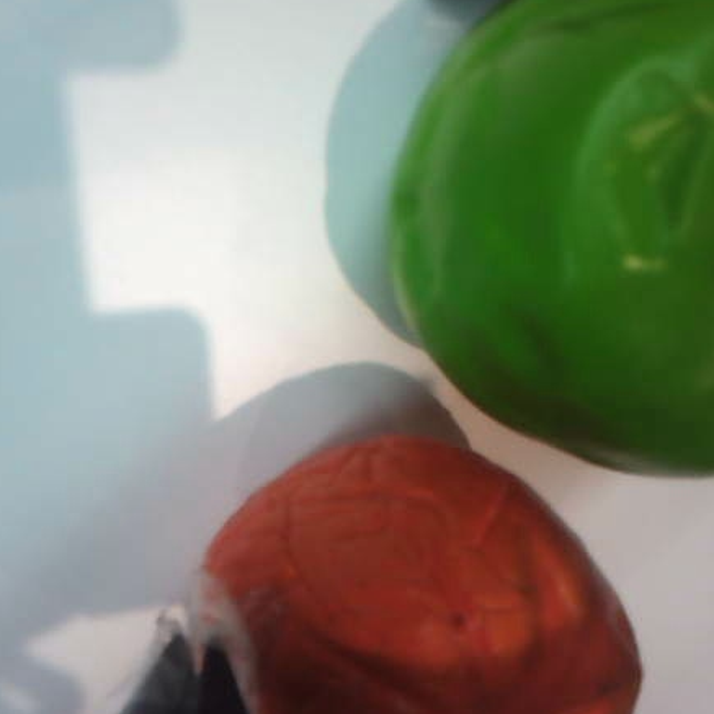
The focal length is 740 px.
Query: How far left/right, up/down and in/out from the fingertips is the green apple at (592, 223)?
Result: right 47 mm; up 52 mm; forward 19 mm
Query: The orange-red fruit at (423, 606) is to the right of the end effector, true? (Y/N)
Result: Y
Query: What's the along-axis gap between the gripper tips and the orange-red fruit at (423, 606)?
Result: approximately 14 mm
